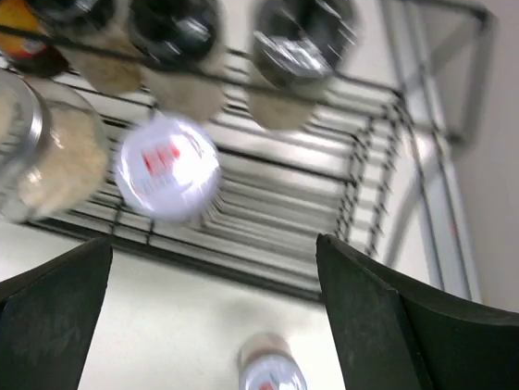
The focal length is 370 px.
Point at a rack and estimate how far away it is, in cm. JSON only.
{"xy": [276, 202], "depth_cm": 43.9}
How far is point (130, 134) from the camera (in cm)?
20.8
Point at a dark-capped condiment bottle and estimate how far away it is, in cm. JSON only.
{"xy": [175, 17], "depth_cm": 19.7}
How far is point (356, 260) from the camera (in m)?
0.11
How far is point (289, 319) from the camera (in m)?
0.42
